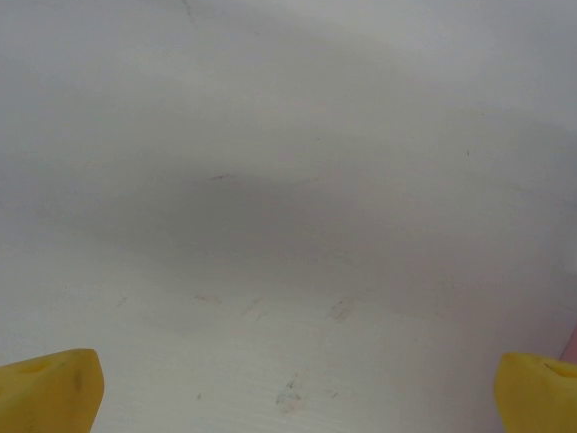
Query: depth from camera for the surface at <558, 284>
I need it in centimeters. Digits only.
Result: 24.9
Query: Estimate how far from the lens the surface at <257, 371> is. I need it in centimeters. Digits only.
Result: 19.7
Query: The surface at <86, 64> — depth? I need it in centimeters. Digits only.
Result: 23.3
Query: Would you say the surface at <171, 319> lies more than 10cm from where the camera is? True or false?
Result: true
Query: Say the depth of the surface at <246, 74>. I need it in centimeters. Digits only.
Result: 25.2
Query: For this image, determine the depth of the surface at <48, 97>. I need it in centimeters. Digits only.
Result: 22.2
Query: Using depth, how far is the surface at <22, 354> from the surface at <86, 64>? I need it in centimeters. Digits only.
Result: 16.3
